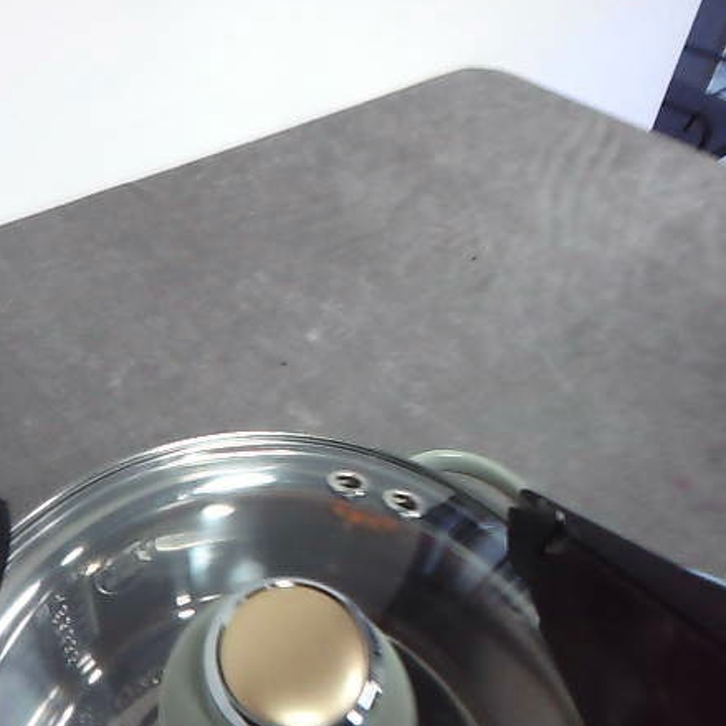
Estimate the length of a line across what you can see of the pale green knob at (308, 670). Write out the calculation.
True size ~ 6.8 cm
Endpoints: (166, 670), (404, 670)
Size in the image = 404 - 166 = 238 px
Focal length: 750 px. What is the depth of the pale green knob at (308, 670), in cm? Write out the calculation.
Distance from the camera = focal length * true size / size in the image = 750 * 6.8 / 238 = 21.4 cm
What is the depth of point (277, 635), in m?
0.204
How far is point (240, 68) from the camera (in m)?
0.766
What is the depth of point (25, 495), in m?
0.466
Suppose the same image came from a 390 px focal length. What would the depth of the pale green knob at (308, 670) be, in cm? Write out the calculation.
Distance from the camera = focal length * true size / size in the image = 390 * 6.8 / 238 = 11.1 cm
